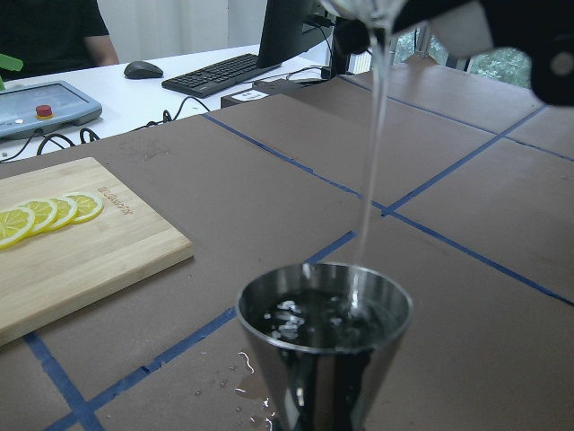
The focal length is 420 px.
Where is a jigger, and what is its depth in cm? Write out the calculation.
Location: (324, 376)
Edges: (251, 347), (397, 347)
Size in pixels = 397 - 251 = 146 px
Physical size ≈ 3.7 cm
Depth = focal length * physical size / size in pixels = 420 * 3.7 / 146 = 10.6 cm
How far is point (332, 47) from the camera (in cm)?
107.6
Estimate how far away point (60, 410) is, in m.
0.287
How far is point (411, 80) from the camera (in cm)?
105.5
